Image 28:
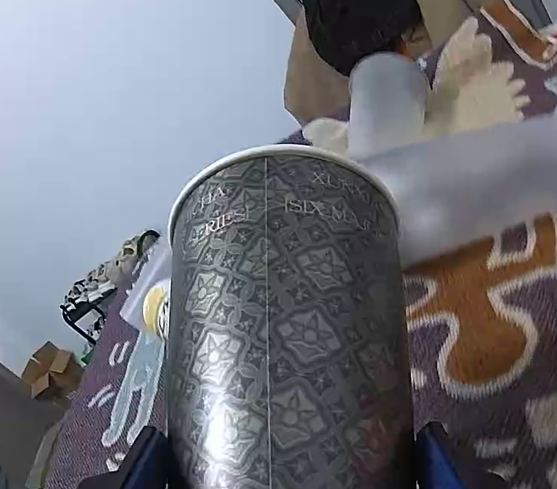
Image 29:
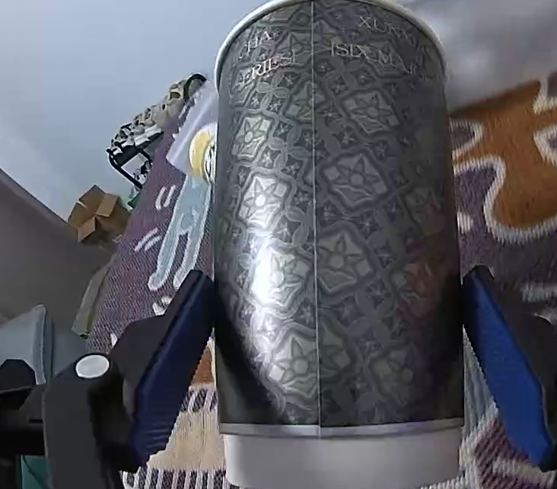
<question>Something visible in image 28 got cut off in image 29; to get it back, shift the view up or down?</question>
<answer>Up</answer>
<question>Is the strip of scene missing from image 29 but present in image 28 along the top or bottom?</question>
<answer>Top</answer>
